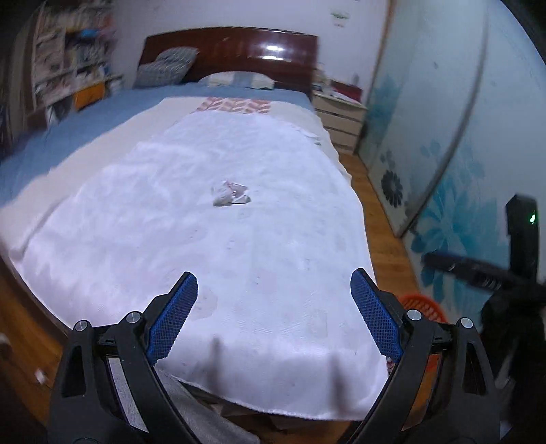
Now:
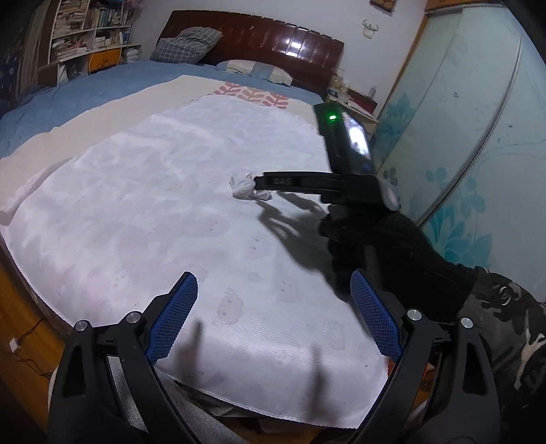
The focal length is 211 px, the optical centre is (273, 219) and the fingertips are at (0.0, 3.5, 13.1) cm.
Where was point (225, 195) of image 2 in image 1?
[206, 205]
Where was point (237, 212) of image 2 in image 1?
[215, 218]
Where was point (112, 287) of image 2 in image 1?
[108, 296]
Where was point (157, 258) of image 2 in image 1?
[144, 267]
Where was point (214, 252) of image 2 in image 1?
[194, 256]
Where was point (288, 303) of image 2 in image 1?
[263, 294]
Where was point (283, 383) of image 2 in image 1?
[262, 373]
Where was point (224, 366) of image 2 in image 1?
[202, 358]
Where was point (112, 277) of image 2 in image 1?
[109, 288]
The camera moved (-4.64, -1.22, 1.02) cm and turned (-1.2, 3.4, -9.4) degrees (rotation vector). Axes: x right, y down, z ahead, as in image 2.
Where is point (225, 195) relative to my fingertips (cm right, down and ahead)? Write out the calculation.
Same point in image 1: (206, 205)
Lens distortion: small
Without the rotation = (206, 205) rotated by (1.2, -3.4, 9.4) degrees = (195, 188)
Parallax in x = 195 − 225 = -30 px
Pixels from centre = 195 − 273 = -78 px
Depth = (focal length × move right − pixels from centre × move ahead) ÷ parallax = (211 × (-4.64) − (-78) × 1.02) ÷ (-30) = (-979.04 − (-79.56)) ÷ (-30) = -899.48 ÷ (-30) = 30.0 cm
Right of the camera = (x − centre x) × depth ÷ focal length = (225 − 273) × 30.0 ÷ 211 = -6.8 cm
Down from the camera = (y − centre y) × depth ÷ focal length = (195 − 219) × 30.0 ÷ 211 = -3.4 cm
Offset = (right, down, depth) − fingertips = (-6.8, -3.4, 30.0) − (0.0, 3.5, 13.1) = (-6.8, -6.9, 16.9) cm
Is that point where the fingertips would close? no
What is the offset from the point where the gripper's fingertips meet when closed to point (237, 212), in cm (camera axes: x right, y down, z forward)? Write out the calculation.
Same point in image 1: (215, 218)
Lens distortion: small
Without the rotation = (215, 218) rotated by (1.2, -3.4, 9.4) degrees = (203, 203)
Parallax in x = 203 − 237 = -34 px
Pixels from centre = 203 − 273 = -70 px
Depth = (focal length × move right − pixels from centre × move ahead) ÷ parallax = (211 × (-4.64) − (-70) × 1.02) ÷ (-34) = (-979.04 − (-71.4)) ÷ (-34) = -907.64 ÷ (-34) = 26.7 cm
Right of the camera = (x − centre x) × depth ÷ focal length = (237 − 273) × 26.7 ÷ 211 = -4.6 cm
Down from the camera = (y − centre y) × depth ÷ focal length = (212 − 219) × 26.7 ÷ 211 = -0.9 cm
Offset = (right, down, depth) − fingertips = (-4.6, -0.9, 26.7) − (0.0, 3.5, 13.1) = (-4.6, -4.4, 13.6) cm
Is that point where the fingertips would close? no
